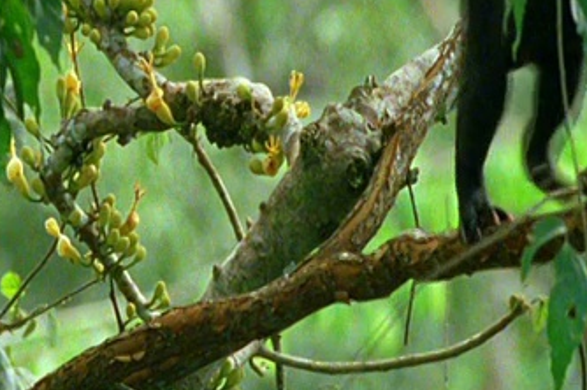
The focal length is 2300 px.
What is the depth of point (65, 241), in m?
2.100
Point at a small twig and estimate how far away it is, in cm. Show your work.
Position in the image: (405, 357)
Opposite edges: (257, 353), (528, 308)
Size in the image = √((528 - 257)² + (353 - 308)²) = 275 px
Physical size ≈ 24.9 cm
Depth = focal length · physical size / size in the image = 2300 · 24.9 / 275 = 208.3 cm
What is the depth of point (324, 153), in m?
2.163
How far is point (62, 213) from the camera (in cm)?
212.6
